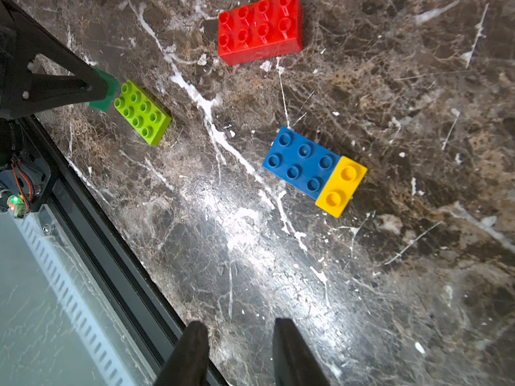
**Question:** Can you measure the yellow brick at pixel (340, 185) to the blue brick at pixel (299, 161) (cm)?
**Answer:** 3.8

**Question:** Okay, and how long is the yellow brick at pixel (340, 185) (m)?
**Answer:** 0.032

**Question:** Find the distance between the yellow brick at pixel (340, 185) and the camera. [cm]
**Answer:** 14.8

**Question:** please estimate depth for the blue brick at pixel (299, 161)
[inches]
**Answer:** 7.0

